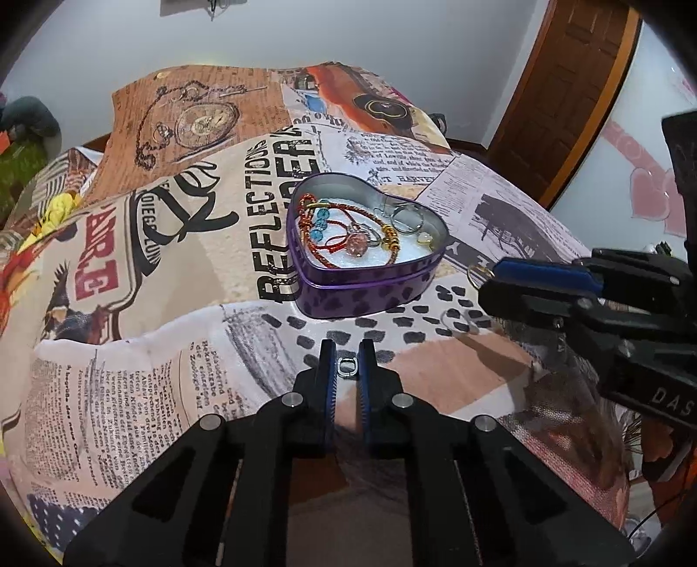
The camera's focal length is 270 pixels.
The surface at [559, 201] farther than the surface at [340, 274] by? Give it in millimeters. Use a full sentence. In this image, the surface at [559, 201] is behind the surface at [340, 274] by roughly 782 mm.
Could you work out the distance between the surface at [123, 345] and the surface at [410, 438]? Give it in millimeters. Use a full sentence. Measured point to point, the surface at [123, 345] and the surface at [410, 438] are 156 mm apart.
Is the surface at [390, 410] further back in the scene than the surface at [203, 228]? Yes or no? no
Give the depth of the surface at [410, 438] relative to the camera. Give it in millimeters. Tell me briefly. The camera depth at the surface at [410, 438] is 64 mm.
